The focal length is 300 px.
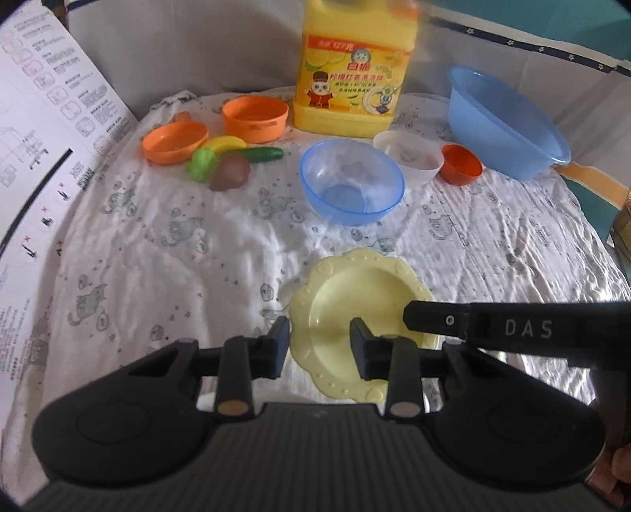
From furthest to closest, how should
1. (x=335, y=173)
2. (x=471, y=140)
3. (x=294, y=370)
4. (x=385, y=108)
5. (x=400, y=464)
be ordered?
(x=471, y=140) → (x=385, y=108) → (x=335, y=173) → (x=294, y=370) → (x=400, y=464)

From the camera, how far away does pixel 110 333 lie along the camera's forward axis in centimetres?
19.5

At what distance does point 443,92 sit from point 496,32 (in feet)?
0.616

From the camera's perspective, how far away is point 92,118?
35.0 centimetres

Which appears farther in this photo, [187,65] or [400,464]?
[187,65]

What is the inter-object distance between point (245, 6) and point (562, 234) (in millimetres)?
645

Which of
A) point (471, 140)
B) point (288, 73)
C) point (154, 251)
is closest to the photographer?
point (154, 251)

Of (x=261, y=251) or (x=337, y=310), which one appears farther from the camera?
(x=261, y=251)

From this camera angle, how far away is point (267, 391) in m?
0.176

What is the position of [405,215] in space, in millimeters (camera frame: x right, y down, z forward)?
(98, -43, 319)

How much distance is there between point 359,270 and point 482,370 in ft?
0.356

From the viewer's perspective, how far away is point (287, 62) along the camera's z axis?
438mm

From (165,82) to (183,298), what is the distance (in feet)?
1.500

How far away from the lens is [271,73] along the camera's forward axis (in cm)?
45.3

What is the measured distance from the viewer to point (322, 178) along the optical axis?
316 mm

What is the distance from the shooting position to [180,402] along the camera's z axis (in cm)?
5.8

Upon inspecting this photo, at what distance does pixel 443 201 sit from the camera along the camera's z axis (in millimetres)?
346

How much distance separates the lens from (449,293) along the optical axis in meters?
0.261

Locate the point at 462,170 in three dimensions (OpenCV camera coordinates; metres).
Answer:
(0.210, -0.120, 0.378)

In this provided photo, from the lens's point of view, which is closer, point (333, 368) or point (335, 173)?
point (333, 368)

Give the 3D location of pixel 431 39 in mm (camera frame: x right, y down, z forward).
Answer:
(219, -415, 425)

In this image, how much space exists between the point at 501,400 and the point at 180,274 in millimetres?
248
